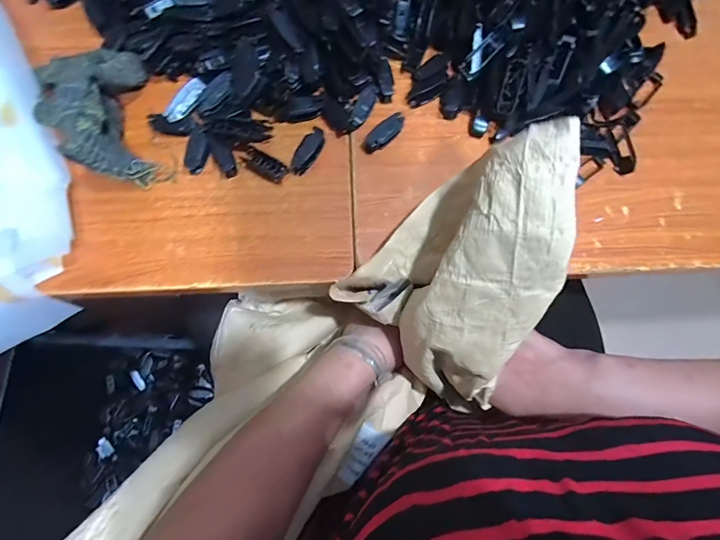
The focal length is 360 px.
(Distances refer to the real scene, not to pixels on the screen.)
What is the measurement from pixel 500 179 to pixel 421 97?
0.18 metres

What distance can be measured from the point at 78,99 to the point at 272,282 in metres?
0.22

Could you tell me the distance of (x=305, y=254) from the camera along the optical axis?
35.5 cm

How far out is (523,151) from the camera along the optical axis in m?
0.24

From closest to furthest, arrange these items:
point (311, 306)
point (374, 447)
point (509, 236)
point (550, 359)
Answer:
point (509, 236)
point (550, 359)
point (374, 447)
point (311, 306)

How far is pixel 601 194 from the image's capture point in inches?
14.70

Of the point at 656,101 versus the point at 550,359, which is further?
the point at 656,101

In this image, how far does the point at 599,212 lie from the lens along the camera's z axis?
1.208ft

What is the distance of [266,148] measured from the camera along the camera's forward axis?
0.37 metres

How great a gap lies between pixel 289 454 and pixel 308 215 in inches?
8.40

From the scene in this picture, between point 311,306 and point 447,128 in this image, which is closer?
point 447,128

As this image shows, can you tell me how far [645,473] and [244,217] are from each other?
35.4cm

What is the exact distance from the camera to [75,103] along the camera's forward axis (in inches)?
11.95

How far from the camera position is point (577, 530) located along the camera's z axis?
0.17m

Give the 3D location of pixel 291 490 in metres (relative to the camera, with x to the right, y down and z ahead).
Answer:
(-0.050, 0.162, 0.266)

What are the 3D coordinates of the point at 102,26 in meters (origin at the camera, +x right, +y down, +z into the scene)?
(-0.280, -0.264, 0.395)

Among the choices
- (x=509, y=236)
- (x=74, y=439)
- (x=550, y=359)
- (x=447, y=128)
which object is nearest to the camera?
(x=509, y=236)

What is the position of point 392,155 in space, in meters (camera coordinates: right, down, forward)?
(0.034, -0.119, 0.377)

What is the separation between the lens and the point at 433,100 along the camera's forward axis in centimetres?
39.3

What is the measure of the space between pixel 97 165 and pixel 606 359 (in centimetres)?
45.6

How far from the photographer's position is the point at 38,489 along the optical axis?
28.47 inches

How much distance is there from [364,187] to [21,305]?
13.56 inches

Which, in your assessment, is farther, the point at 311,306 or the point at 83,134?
the point at 311,306
